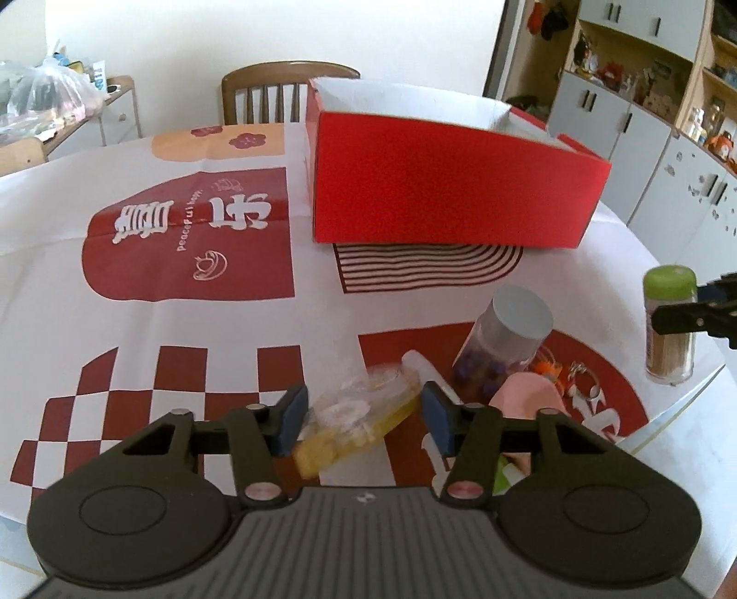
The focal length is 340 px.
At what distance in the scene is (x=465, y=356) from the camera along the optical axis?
203mm

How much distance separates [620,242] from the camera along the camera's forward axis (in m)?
0.393

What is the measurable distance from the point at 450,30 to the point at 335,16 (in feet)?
1.368

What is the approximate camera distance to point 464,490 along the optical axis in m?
0.059

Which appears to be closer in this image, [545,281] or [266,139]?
[545,281]

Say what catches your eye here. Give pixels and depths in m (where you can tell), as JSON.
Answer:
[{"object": "clear correction tape dispenser", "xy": [357, 414]}, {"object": "grey lid", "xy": [501, 346], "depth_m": 0.173}, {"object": "table", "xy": [152, 296], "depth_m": 0.226}, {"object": "white tube", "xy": [426, 369]}]

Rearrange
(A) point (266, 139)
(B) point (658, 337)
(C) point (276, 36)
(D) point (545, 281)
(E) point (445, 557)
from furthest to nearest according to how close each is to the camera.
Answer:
(C) point (276, 36), (A) point (266, 139), (D) point (545, 281), (B) point (658, 337), (E) point (445, 557)

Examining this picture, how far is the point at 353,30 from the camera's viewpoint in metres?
0.869

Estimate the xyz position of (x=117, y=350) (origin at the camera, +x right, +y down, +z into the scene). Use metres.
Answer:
(-0.166, 0.030, 0.189)

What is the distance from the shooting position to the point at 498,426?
8.6 cm

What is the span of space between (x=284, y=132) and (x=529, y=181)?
0.378m

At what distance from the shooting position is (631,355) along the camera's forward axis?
0.250 metres

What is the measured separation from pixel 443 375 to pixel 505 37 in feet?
10.574

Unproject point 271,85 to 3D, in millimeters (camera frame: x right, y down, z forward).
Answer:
(-297, -717, 927)

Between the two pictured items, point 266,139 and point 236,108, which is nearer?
point 266,139

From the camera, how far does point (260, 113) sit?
0.995m

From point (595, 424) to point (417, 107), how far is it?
0.405m

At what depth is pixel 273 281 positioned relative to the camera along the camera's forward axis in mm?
257
